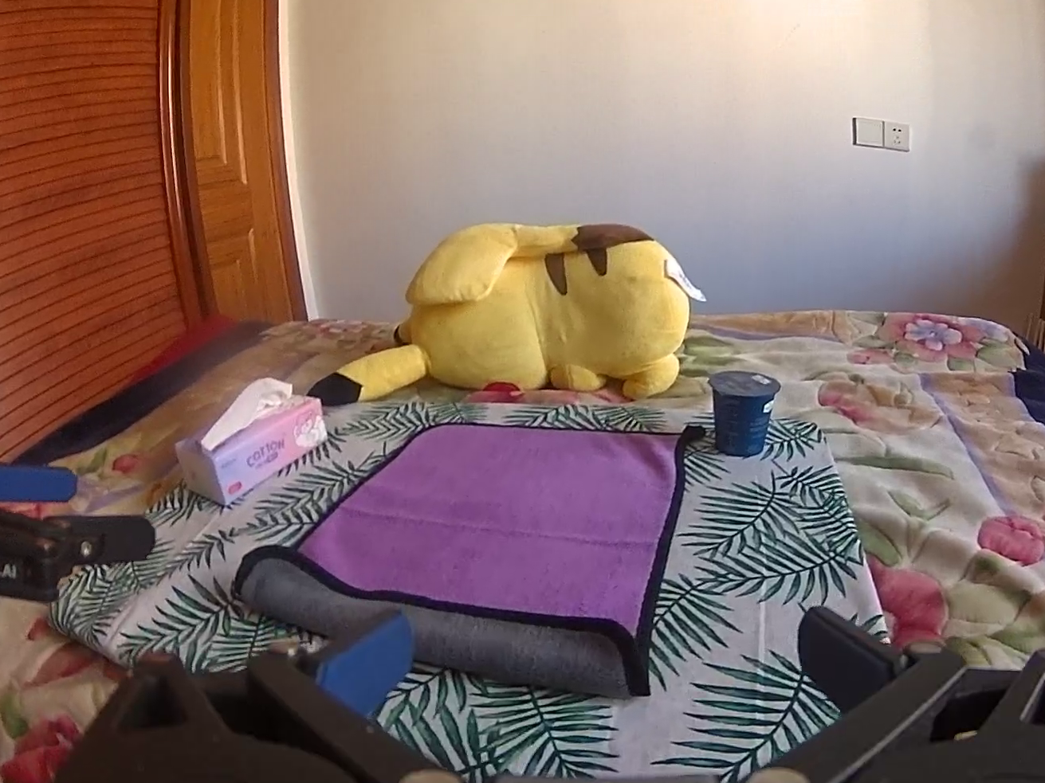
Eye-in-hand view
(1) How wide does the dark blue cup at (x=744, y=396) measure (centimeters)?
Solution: 5.2 centimeters
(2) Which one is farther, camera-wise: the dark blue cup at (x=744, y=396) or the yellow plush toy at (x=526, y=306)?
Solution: The yellow plush toy
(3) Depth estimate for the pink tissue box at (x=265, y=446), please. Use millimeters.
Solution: 514 millimeters
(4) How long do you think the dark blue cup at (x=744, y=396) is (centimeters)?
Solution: 7.8 centimeters
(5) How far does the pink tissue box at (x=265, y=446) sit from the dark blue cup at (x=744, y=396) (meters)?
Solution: 0.461 meters
